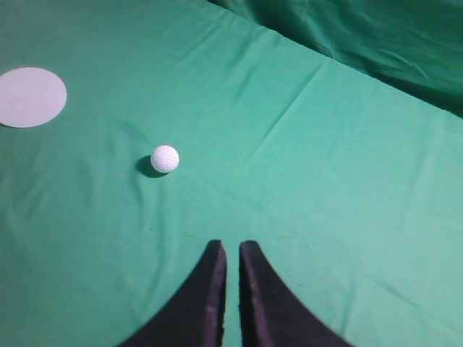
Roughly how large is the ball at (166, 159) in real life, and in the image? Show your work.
Physical size ≈ 3.9 cm
Edge pixels: (150, 159), (179, 159)
Size in the image = 179 − 150 = 29 px
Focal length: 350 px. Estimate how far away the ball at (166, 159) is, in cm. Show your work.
Depth = focal length × physical size / size in the image = 350 × 3.9 / 29 = 47.1 cm
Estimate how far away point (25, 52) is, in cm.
65.1
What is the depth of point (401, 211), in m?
0.513
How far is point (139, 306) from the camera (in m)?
0.424
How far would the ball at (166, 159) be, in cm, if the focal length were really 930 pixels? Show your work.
Depth = focal length × physical size / size in the image = 930 × 3.9 / 29 = 125.1 cm
